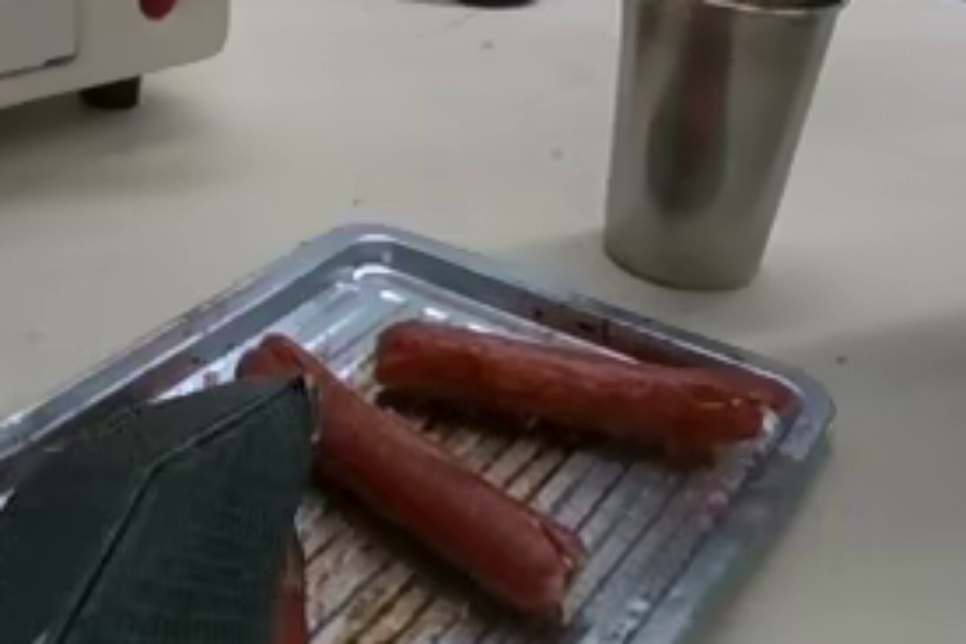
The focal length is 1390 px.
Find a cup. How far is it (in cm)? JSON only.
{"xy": [719, 110], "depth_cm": 37.5}
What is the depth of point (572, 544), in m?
0.261
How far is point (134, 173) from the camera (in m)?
0.400
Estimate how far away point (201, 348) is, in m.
0.312
